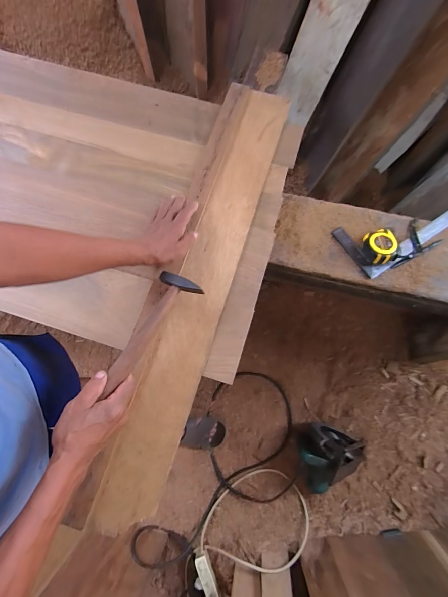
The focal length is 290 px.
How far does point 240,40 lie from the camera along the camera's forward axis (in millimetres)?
918

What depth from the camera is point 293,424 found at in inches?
44.68

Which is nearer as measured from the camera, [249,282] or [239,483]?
[249,282]

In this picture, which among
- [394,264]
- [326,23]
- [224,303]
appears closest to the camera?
[224,303]

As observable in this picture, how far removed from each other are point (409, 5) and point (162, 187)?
69.0 cm

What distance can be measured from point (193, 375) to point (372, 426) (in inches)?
36.69

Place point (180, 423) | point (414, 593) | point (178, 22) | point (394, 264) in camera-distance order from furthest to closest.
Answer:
point (178, 22)
point (414, 593)
point (394, 264)
point (180, 423)

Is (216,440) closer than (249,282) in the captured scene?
No

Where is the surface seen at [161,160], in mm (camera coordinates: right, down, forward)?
(-138, -303, 642)

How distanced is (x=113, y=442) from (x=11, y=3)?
1271mm

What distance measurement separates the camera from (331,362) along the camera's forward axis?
1.16 metres

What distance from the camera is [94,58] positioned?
928 mm

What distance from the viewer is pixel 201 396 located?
115.5cm

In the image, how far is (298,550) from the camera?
0.99 meters

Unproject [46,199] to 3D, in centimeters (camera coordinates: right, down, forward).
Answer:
(-38.2, -21.2, 62.8)

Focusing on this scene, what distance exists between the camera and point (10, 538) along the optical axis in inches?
12.67

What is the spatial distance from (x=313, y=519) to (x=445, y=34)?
4.806 ft

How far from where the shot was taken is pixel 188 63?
102.1 cm

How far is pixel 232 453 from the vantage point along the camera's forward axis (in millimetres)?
1087

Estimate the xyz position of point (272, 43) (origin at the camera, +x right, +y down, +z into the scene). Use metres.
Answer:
(0.134, -0.711, 0.812)

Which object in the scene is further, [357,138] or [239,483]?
[239,483]

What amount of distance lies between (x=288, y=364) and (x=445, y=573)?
2.444ft

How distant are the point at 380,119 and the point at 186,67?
679 mm
